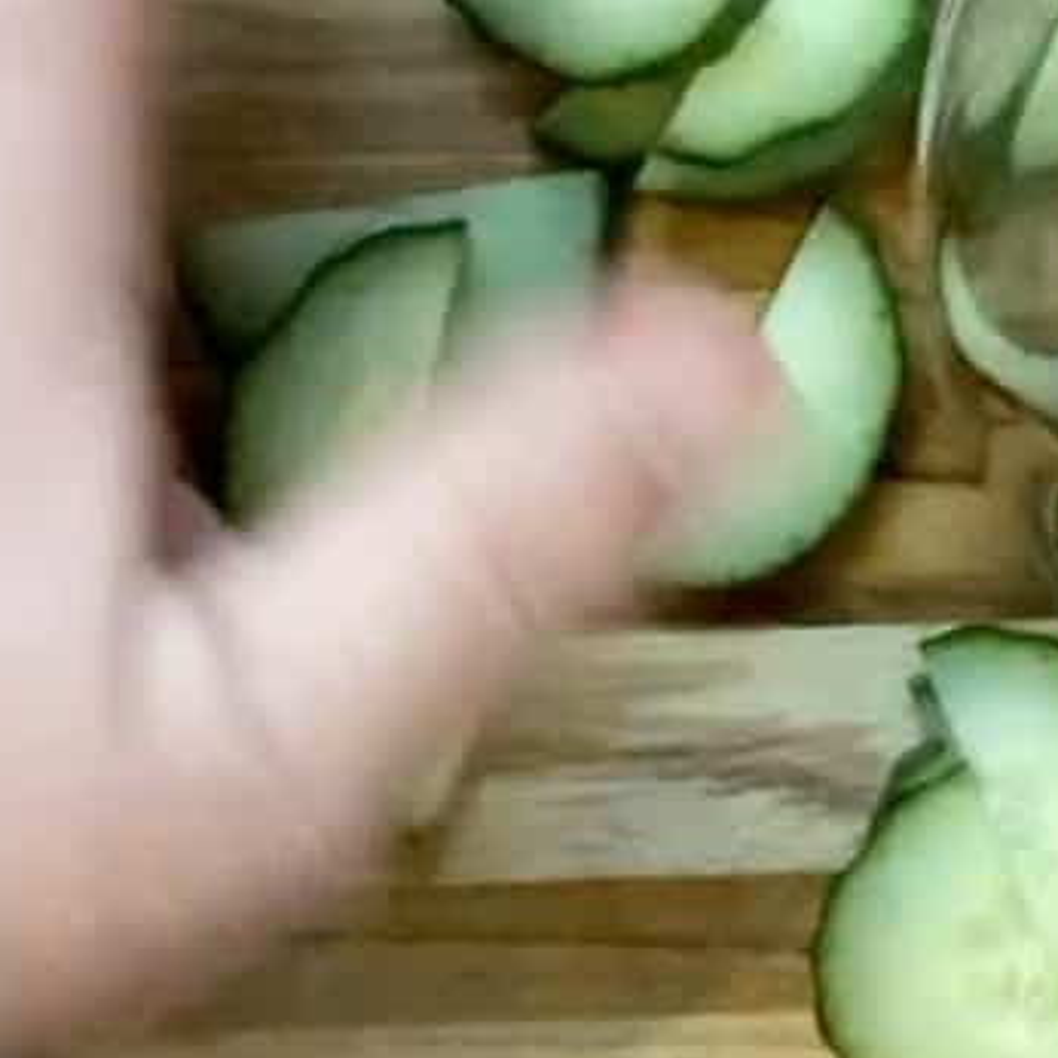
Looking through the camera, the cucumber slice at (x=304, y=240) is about 633mm away.
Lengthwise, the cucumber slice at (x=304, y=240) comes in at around 43mm.
